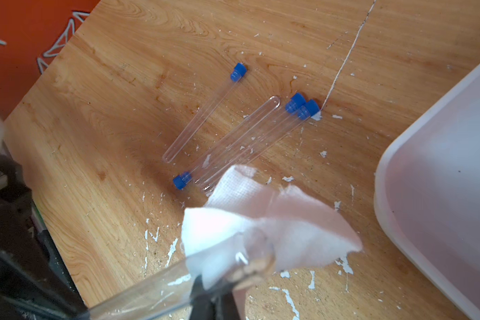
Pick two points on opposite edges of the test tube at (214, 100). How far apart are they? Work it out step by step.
True size ≈ 16.4 cm
Edges: (164, 160), (244, 65)
Apparent size = √((244 - 164)² + (160 - 65)²) = 124 px
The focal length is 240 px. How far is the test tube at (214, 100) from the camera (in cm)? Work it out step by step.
Depth = focal length · true size / apparent size = 240 · 16.4 / 124 = 31.7 cm
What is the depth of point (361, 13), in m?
0.292
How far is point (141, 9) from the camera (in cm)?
47.6
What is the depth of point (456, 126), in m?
0.214
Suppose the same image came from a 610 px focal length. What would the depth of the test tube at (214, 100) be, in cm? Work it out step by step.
Depth = focal length · true size / apparent size = 610 · 16.4 / 124 = 80.7 cm
